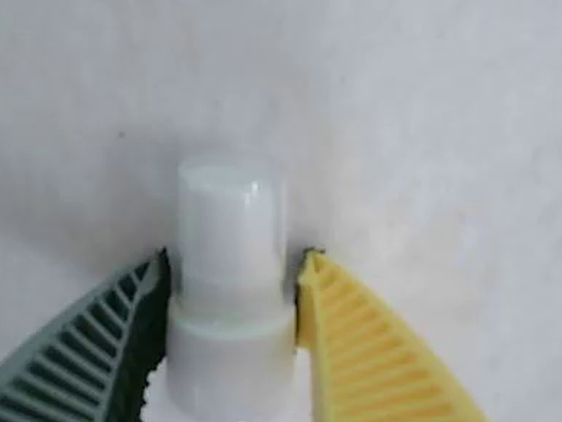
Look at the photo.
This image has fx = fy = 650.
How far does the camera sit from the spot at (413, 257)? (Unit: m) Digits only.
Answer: 0.142
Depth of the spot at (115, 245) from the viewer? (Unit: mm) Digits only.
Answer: 136
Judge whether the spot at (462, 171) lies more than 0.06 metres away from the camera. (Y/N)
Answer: Y
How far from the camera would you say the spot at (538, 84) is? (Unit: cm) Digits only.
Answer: 13.0
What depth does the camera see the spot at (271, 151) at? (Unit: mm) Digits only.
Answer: 131
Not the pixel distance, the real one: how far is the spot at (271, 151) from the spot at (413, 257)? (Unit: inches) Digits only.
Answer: 1.5
